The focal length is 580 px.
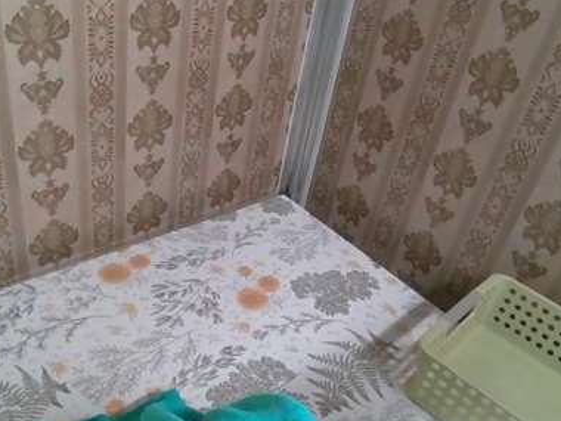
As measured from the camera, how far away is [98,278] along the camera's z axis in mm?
721

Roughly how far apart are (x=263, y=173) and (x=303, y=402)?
441 millimetres

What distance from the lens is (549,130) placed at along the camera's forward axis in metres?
0.683

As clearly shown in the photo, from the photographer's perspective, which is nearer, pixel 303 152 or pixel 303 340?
pixel 303 340

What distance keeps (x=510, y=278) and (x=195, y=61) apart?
486mm

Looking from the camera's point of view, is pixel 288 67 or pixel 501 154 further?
pixel 288 67

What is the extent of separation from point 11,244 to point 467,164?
23.17 inches

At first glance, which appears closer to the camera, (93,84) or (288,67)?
(93,84)

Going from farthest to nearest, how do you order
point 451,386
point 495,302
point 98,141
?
1. point 495,302
2. point 98,141
3. point 451,386

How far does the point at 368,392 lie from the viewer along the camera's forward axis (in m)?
0.647

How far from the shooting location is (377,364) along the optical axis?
686mm

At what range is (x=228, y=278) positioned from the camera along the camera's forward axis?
30.22 inches

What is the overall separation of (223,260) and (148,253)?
0.104 metres

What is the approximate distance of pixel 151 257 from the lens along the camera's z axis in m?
0.774

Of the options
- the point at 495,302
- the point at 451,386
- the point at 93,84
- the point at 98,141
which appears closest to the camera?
the point at 451,386

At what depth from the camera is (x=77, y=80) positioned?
64.3 cm

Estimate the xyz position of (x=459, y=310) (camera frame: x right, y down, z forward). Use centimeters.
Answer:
(20.8, 11.7, 67.3)

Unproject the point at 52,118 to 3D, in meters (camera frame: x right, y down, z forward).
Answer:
(-0.258, -0.103, 0.644)

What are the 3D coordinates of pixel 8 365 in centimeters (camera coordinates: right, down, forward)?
(-28.9, 16.4, 58.4)

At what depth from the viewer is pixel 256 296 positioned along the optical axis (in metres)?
0.746

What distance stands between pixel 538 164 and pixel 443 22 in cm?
21.1

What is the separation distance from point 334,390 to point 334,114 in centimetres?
45.0

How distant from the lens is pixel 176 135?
0.786 metres
